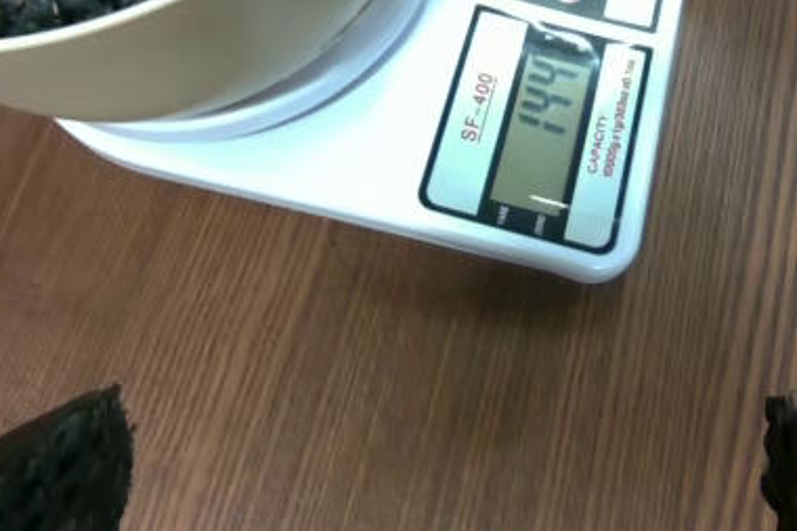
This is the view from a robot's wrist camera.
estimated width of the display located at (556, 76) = 2.1 cm
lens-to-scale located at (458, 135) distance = 19.7 cm
